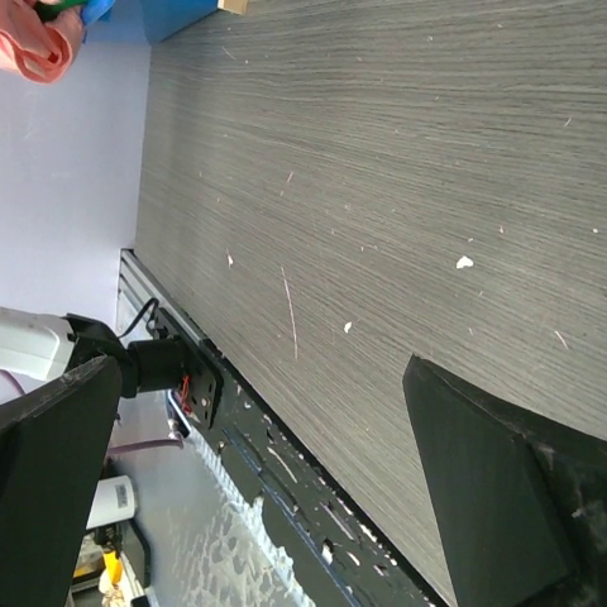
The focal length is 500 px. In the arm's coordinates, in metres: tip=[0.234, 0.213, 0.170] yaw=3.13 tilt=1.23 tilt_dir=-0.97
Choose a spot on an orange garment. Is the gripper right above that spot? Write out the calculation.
Orange garment: pixel (3, 30)
Spot straight below the gripper: (549, 348)
Gap right in the picture ≈ -0.322 m
Gap up in the picture ≈ 0.246 m
Picture right, in the arm's axes = (cos(yaw), sin(yaw)) = (cos(3.13), sin(3.13)) = (-1.000, 0.012)
Picture up, in the arm's axes = (-sin(yaw), cos(yaw)) = (-0.012, -1.000)
Move = gap right · picture right + gap up · picture up = -0.322 · (-1.000, 0.012) + 0.246 · (-0.012, -1.000) = (0.319, -0.250) m
Target = tip + move = (0.234, 0.213) + (0.319, -0.250) = (0.553, -0.037) m
Length of the move = √(0.319² + (-0.250)²) = 0.405 m
Lined up (within 0.02 m)? 0.405 ≥ 0.02, so no
